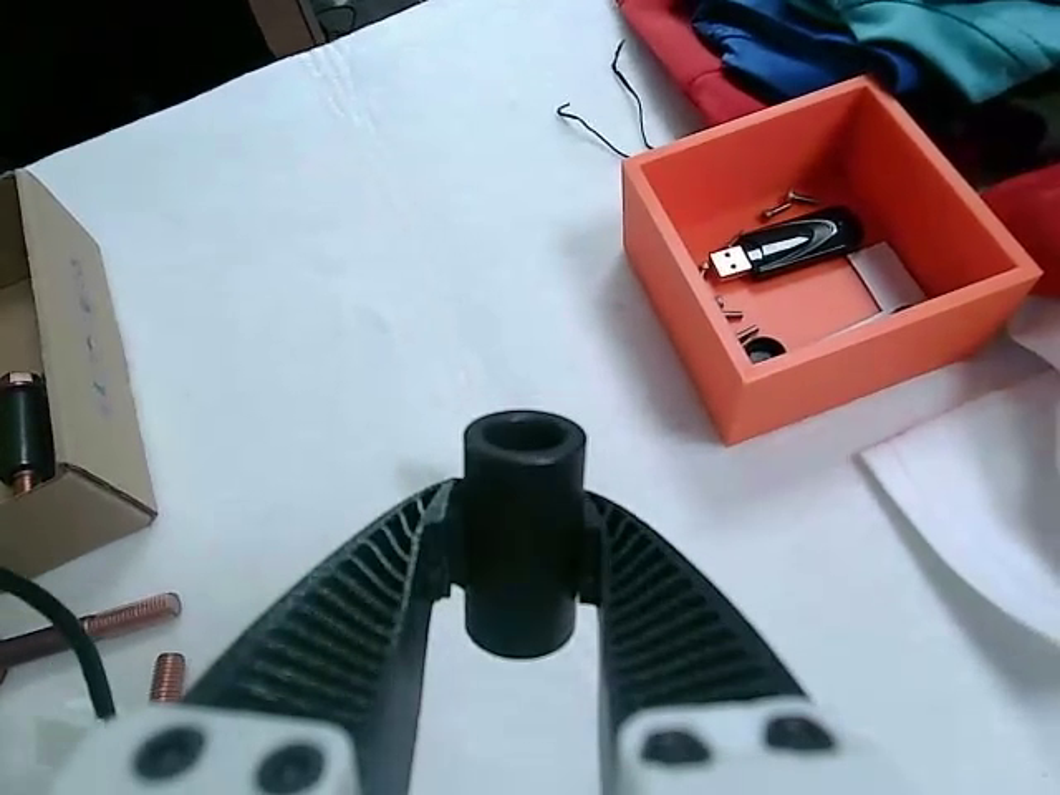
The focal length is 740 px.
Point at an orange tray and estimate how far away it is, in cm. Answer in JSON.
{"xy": [862, 348], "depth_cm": 23.5}
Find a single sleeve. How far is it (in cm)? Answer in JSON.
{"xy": [525, 472], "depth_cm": 12.1}
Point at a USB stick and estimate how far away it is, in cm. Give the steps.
Position in the image: (787, 247)
Opposite edges: (709, 268), (859, 225)
Span in the image = sqrt((859 - 709)^2 + (268 - 225)^2) = 156 px
Real span: about 6.0 cm
Distance = focal length * real span / span in the image = 740 * 6.0 / 156 = 28.5 cm
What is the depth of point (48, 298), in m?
0.278
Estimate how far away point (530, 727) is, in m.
0.236
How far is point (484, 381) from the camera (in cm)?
29.6
